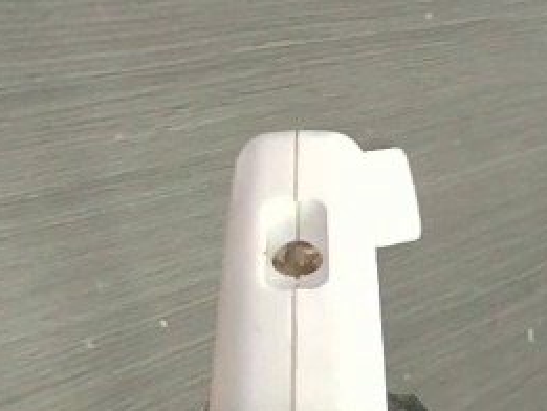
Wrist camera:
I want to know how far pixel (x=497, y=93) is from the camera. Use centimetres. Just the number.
54.9
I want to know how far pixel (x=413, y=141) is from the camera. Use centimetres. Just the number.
49.4
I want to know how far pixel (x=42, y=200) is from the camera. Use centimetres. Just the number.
35.4
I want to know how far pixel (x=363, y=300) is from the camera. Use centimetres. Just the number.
9.3
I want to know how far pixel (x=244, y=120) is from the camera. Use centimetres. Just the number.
42.3
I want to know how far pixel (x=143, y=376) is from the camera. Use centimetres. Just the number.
36.5
